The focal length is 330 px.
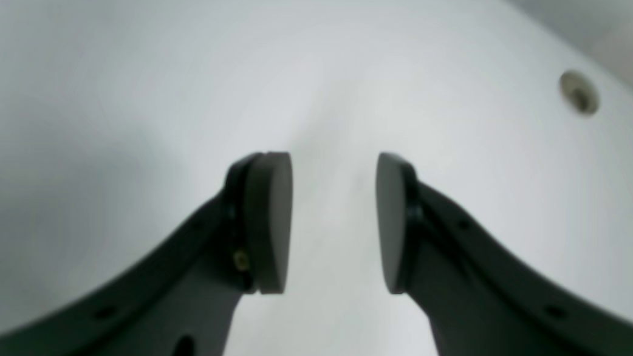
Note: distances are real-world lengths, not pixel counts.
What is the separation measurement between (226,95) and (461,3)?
1.123 feet

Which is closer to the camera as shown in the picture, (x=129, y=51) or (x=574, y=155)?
(x=129, y=51)

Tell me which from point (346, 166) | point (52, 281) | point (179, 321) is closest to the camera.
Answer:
point (179, 321)

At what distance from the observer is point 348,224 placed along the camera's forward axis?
0.946 feet

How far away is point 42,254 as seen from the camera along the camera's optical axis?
22.1 centimetres

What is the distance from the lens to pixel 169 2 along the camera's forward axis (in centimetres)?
31.2

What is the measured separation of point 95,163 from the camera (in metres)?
0.249

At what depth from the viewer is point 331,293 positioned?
0.870ft

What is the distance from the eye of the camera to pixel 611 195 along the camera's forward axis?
1.315 feet

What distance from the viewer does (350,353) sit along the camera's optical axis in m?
0.254

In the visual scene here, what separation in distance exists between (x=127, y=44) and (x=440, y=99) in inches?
12.04

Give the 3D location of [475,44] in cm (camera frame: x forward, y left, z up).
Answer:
(41.8, -20.1, 16.8)

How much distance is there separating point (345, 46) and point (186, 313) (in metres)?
0.336

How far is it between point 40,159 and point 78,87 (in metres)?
0.062

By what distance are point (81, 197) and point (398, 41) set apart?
338 mm

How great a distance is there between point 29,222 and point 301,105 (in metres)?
0.220

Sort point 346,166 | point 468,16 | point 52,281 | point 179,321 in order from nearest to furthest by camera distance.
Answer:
1. point 179,321
2. point 52,281
3. point 346,166
4. point 468,16

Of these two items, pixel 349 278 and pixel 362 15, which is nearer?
pixel 349 278

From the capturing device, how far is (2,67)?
0.253m

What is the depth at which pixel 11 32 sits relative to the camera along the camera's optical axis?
10.35 inches

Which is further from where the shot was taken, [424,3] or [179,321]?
[424,3]

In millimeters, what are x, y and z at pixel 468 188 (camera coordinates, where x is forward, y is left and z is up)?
(337, -158, -11)

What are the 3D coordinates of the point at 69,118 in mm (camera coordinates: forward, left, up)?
(255, 182, 44)
